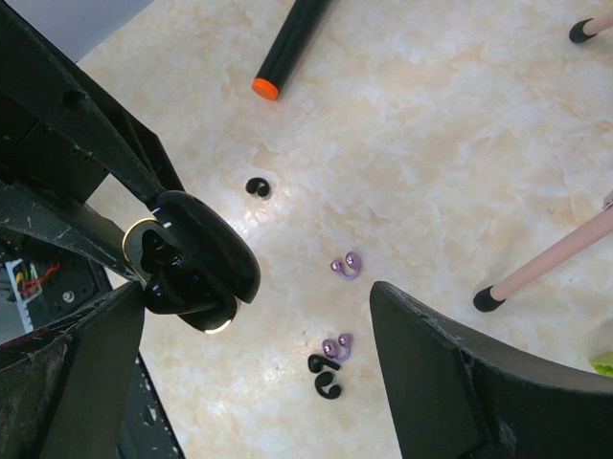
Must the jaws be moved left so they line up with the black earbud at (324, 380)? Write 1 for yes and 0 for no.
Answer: 0
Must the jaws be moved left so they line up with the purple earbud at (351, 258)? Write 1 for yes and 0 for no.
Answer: 0
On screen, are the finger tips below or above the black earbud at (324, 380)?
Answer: Above.
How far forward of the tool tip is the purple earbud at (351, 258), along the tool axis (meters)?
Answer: 0.171 meters.
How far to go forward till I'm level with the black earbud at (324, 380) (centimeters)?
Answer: 6.9 centimeters.
